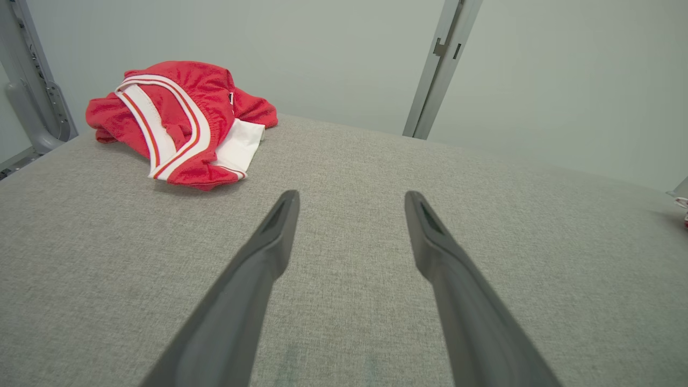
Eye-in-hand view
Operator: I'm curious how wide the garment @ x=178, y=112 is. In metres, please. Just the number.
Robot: 0.171
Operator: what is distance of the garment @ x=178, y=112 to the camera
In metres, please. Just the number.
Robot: 0.289
